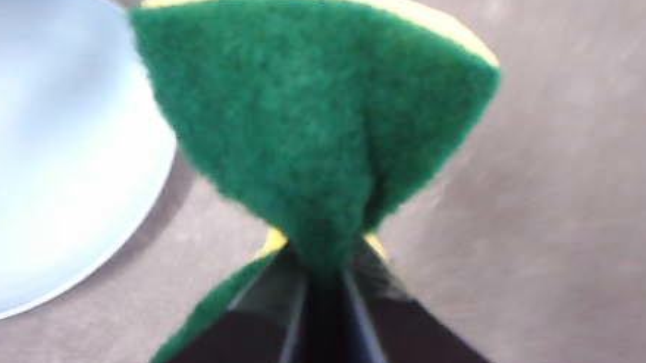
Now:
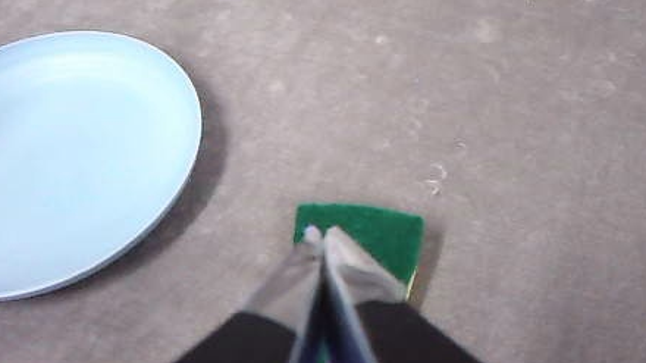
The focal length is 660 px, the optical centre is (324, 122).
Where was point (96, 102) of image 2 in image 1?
[50, 65]
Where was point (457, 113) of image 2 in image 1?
hidden
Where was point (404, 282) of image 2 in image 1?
hidden
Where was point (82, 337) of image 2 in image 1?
[46, 360]
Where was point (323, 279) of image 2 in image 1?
on the gripper
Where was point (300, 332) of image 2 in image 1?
on the gripper
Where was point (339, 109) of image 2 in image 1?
hidden
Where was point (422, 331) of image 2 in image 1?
on the gripper
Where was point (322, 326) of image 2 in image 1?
on the gripper
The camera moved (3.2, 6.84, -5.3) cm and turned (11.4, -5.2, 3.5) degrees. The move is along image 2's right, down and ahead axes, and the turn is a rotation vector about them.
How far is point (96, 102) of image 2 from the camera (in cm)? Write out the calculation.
Same point in image 1: (50, 65)
Lens distortion: small
With the camera's turn undone = (50, 65) rotated by (-11.4, 5.2, -3.5) degrees = (118, 211)
Parallax in y = 211 − 102 = 109 px
Pixels from centre = 211 − 122 = 89 px
Depth = (focal length × move down − pixels from centre × move ahead) / parallax = (660 × 6.84 − 89 × (-5.3)) / 109 = (4514.4 − (-471.7)) / 109 = 4986.1 / 109 = 45.7 cm
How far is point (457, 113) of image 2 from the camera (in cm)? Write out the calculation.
Same point in image 1: hidden, so can't triangulate
Depth by eye ≈ 43.0 cm
